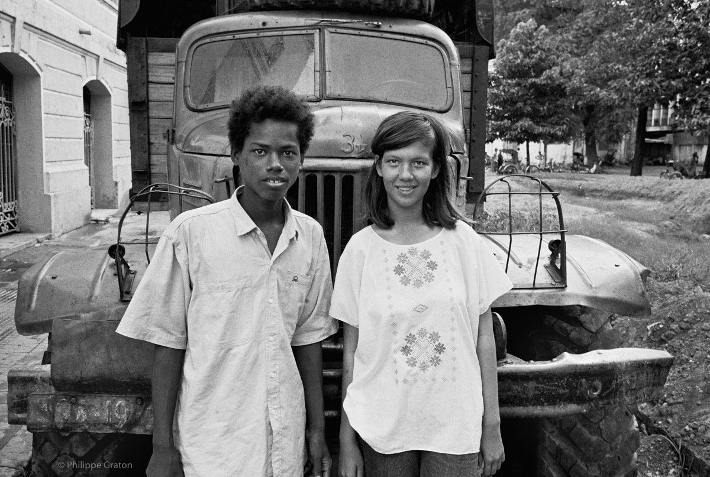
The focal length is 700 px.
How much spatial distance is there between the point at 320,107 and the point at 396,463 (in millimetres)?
2229

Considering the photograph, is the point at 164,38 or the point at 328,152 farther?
the point at 164,38

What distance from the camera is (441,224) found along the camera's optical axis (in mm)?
2367

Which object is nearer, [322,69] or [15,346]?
[322,69]

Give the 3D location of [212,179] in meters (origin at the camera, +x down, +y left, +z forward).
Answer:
(-0.31, 0.74, 3.63)

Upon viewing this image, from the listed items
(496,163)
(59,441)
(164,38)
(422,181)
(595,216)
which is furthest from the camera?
(496,163)

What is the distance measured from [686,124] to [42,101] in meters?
15.4

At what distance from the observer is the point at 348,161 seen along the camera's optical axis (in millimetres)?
3260

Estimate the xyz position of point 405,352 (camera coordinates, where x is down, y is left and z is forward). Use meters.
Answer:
(0.36, -0.16, 2.23)

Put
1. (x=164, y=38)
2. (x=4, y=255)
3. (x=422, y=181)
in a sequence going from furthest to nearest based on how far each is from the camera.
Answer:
(x=4, y=255), (x=164, y=38), (x=422, y=181)

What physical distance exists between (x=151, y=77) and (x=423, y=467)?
4.04 m

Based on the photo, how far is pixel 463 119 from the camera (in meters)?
4.50

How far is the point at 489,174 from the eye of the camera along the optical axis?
29.2 m

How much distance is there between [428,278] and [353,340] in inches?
12.9

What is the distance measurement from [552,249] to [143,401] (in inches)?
76.2

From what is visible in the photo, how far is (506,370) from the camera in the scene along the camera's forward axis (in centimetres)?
272

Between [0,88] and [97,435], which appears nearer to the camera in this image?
[97,435]

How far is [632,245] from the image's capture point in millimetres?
8180

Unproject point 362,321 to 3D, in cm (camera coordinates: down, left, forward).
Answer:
(27, -3, 227)

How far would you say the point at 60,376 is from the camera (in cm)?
255

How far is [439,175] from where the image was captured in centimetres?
241

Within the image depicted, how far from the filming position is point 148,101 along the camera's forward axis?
212 inches

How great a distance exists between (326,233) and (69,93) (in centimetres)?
1060
